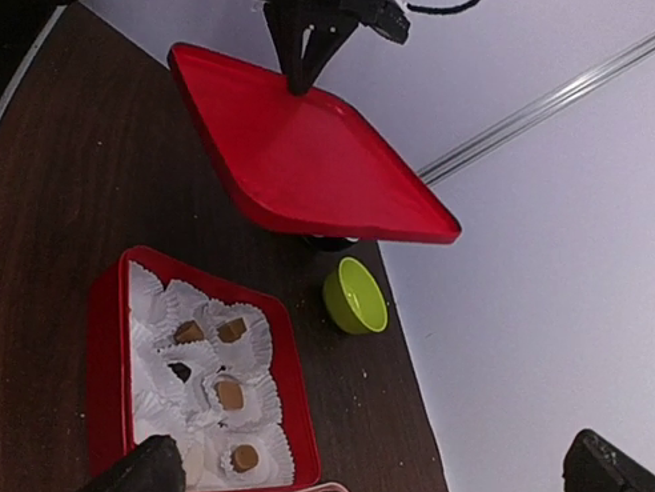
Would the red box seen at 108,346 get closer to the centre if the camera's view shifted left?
yes

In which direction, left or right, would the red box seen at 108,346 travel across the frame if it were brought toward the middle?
right

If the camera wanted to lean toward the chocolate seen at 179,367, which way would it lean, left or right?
left

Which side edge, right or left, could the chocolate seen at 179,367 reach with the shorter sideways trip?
left

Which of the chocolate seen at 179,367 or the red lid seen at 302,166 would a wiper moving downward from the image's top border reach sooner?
the red lid

